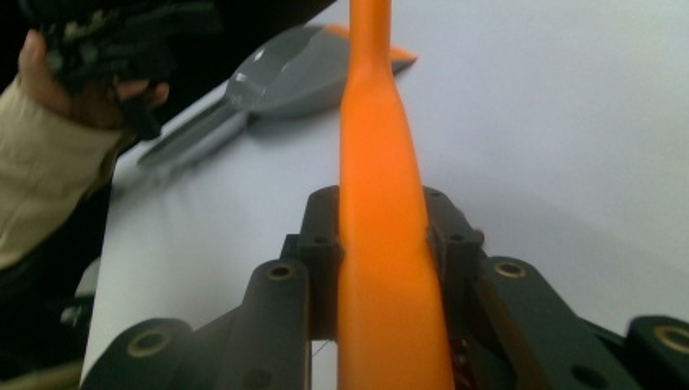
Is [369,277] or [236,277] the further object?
[236,277]

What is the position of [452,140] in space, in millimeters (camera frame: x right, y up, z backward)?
(67, 33, -215)

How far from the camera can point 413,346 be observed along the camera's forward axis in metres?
0.066

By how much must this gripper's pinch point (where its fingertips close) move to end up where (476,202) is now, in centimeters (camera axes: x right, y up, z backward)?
(5.9, 0.5, -6.7)

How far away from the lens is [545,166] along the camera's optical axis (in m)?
0.174

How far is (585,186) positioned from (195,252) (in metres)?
0.250

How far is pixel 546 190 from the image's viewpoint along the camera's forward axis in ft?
0.541

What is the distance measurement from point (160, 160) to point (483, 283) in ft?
1.066

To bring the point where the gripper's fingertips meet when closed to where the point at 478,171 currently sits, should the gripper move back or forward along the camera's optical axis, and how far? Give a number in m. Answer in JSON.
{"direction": "forward", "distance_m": 0.078}

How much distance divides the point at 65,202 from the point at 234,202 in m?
0.196

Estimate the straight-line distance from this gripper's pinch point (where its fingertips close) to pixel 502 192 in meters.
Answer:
0.095

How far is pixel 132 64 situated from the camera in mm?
243

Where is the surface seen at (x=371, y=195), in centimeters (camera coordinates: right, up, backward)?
(0.7, 0.0, -8.5)

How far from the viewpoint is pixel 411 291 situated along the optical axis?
73 millimetres

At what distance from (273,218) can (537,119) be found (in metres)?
0.175

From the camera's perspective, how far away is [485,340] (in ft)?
0.214

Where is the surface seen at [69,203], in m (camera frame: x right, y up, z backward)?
(-0.272, -0.009, -0.347)

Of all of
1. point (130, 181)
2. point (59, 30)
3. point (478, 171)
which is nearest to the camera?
point (478, 171)

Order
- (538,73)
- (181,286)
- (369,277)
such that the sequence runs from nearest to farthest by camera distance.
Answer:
(369,277) → (538,73) → (181,286)

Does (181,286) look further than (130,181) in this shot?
No

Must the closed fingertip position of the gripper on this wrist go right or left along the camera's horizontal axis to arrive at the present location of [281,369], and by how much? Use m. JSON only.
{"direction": "left", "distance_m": 0.017}

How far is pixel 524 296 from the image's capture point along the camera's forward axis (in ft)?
0.199

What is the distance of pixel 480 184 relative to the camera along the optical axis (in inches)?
7.28

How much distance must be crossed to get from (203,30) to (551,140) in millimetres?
290

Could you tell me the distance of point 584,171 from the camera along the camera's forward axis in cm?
16.3

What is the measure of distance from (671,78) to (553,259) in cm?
11.5

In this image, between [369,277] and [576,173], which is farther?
[576,173]
